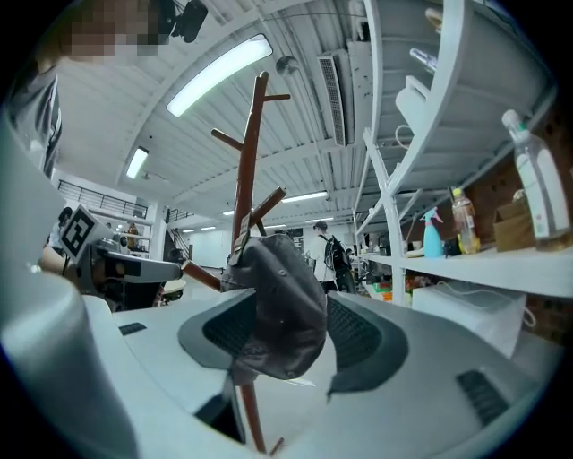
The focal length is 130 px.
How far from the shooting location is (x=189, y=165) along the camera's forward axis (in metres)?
2.375

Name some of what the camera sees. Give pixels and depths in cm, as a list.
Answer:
- cap (279, 303): 13.2 cm

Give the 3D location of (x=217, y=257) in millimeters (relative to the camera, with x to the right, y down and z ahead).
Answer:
(-2855, 1243, 5097)

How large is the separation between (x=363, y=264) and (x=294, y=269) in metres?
3.471

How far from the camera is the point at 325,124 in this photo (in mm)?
1706

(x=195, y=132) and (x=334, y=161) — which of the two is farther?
(x=334, y=161)

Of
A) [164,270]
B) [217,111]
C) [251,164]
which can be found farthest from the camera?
[217,111]

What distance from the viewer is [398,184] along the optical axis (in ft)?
1.850

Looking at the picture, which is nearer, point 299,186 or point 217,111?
point 217,111

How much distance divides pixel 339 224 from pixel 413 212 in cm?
410.0

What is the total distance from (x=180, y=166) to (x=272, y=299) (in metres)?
3.481

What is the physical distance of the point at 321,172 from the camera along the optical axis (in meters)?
2.920

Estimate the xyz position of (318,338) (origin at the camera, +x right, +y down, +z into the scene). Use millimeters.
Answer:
(33, 120, 121)

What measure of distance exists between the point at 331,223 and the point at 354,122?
13.712 ft

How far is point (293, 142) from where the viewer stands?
208.5cm

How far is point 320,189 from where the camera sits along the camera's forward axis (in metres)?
3.743

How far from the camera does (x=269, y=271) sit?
0.145 meters

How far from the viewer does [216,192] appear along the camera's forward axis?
11.931ft
